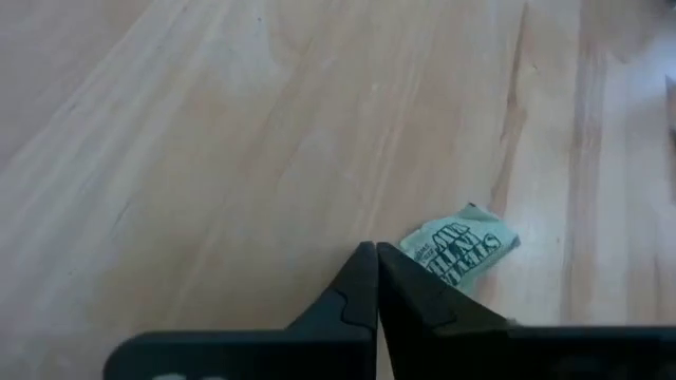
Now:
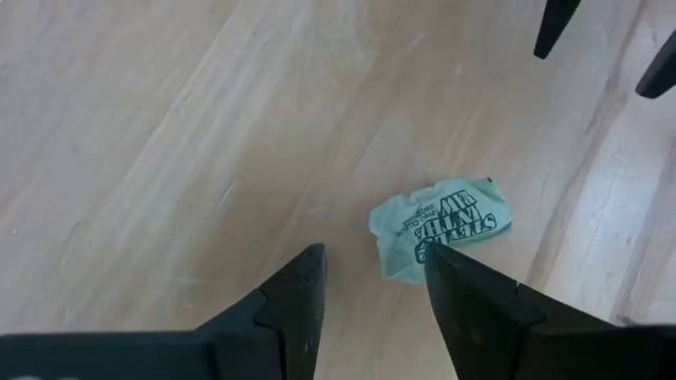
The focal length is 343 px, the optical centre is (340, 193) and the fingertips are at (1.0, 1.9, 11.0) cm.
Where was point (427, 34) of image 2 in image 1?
[339, 55]
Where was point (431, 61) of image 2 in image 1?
[347, 78]
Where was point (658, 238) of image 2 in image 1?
[582, 236]
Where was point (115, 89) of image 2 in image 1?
out of view
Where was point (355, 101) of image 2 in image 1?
[271, 118]
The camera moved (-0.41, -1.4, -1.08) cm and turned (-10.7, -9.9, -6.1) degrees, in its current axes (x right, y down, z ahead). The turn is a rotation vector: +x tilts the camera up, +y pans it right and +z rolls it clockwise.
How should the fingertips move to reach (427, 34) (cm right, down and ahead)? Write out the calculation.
Same point in image 1: (339, 55)
Lens distortion: small
With the camera's turn undone = (339, 55) rotated by (10.7, 9.9, 6.1) degrees = (422, -26)
Parallax in y = -26 − 34 = -60 px
Pixels from centre = -26 − 193 = -219 px
Depth = (focal length × move down − pixels from centre × move ahead) / parallax = (343 × (-1.4) − (-219) × (-1.08)) / (-60) = (-480.2 − 236.52) / (-60) = -716.72 / (-60) = 11.9 cm
Right of the camera = (x − centre x) × depth / focal length = (427 − 340) × 11.9 / 343 = 3.0 cm
Down from the camera = (y − centre y) × depth / focal length = (34 − 193) × 11.9 / 343 = -5.5 cm
From the fingertips = (right, down, depth) − fingertips = (3.0, -5.5, 11.9) − (1.0, 1.9, 11.0) = (2.0, -7.4, 0.9) cm
Is that point where the fingertips would close? no
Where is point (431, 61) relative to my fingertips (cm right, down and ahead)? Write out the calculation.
Same point in image 1: (347, 78)
Lens distortion: small
With the camera's turn undone = (347, 78) rotated by (10.7, 9.9, 6.1) degrees = (428, 2)
Parallax in y = 2 − 61 = -59 px
Pixels from centre = 2 − 193 = -191 px
Depth = (focal length × move down − pixels from centre × move ahead) / parallax = (343 × (-1.4) − (-191) × (-1.08)) / (-59) = (-480.2 − 206.28) / (-59) = -686.48 / (-59) = 11.6 cm
Right of the camera = (x − centre x) × depth / focal length = (431 − 340) × 11.6 / 343 = 3.1 cm
Down from the camera = (y − centre y) × depth / focal length = (61 − 193) × 11.6 / 343 = -4.5 cm
From the fingertips = (right, down, depth) − fingertips = (3.1, -4.5, 11.6) − (1.0, 1.9, 11.0) = (2.1, -6.4, 0.6) cm
Is that point where the fingertips would close? no
